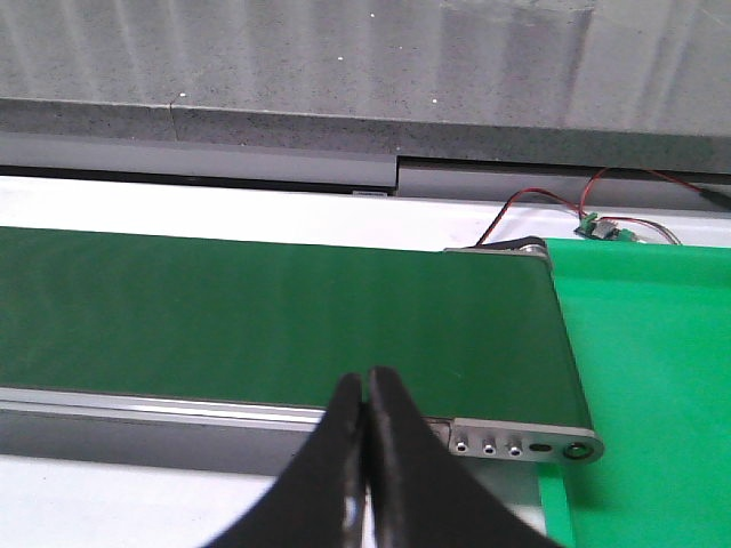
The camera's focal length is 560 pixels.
Looking at pixel (374, 357) and pixel (491, 240), the camera sits closer to pixel (374, 357).
Pixel (682, 159) appears at a camera distance of 21.4 inches.
In this image, the depth of pixel (126, 223) is roughly 22.2 inches.
Going straight from pixel (73, 473) to pixel (126, 223) covers 10.8 inches.
